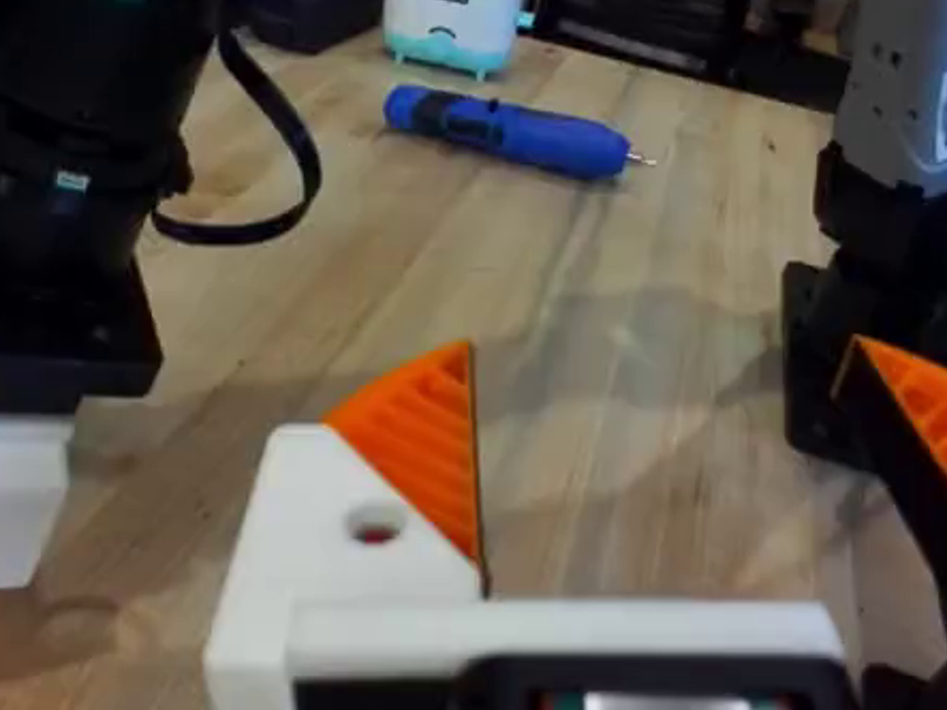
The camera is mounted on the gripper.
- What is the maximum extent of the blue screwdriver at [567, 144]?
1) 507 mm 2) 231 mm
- 2)
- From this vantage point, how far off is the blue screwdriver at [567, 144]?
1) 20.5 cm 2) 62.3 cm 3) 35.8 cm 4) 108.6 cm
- 2)
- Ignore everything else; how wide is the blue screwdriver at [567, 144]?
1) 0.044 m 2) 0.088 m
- 1)
